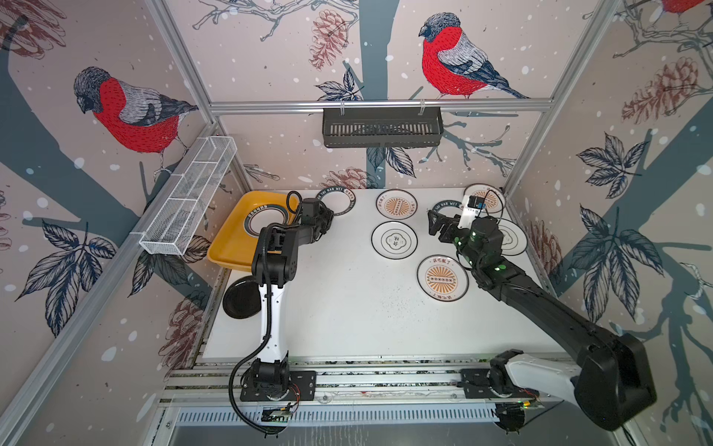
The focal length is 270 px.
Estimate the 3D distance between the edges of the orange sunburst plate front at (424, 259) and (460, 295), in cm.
16.7
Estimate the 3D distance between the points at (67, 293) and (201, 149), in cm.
50.3
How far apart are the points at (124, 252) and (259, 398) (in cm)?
49.6
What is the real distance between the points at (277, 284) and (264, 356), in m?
0.181
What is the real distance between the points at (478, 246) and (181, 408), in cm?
87.6
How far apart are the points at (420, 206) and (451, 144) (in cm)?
27.9
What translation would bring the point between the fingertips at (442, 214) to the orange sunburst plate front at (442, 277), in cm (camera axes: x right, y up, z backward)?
4.4, -22.3, -14.4
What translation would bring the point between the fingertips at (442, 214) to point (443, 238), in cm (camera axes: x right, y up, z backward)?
-2.2, -6.5, 8.7
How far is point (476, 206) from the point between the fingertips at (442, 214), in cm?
13.7
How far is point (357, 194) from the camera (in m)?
1.231
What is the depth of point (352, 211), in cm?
115.1
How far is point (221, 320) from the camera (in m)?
0.869
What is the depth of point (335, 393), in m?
0.738
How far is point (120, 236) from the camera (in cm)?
63.2
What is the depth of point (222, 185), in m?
1.060
